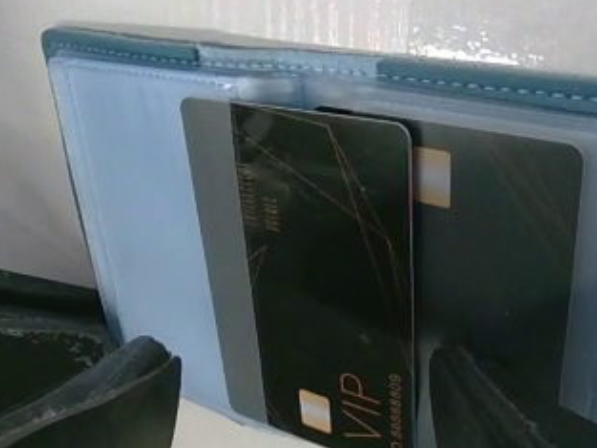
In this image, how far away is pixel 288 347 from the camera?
0.552ft

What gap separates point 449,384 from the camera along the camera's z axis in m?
0.13

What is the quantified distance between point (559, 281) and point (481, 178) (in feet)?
0.07

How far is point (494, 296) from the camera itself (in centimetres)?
13.2

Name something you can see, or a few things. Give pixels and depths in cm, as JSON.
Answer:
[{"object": "black VIP credit card", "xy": [332, 288], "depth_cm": 15.3}]

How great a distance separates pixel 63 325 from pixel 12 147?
2.41 inches

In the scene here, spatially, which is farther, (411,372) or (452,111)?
(411,372)

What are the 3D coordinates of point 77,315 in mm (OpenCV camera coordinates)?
(-63, 26, 215)

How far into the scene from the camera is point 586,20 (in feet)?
0.39

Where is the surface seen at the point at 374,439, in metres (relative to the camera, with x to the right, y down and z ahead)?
(0.017, 0.048, 0.164)

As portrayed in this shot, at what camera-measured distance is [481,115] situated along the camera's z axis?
122 millimetres

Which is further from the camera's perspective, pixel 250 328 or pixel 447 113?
pixel 250 328

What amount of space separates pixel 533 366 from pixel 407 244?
0.03 m

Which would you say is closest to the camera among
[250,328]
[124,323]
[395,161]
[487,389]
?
[487,389]

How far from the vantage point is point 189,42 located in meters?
0.17

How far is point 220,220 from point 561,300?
0.07 meters

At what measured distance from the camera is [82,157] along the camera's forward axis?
18.9cm

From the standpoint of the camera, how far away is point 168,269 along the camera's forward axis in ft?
0.60
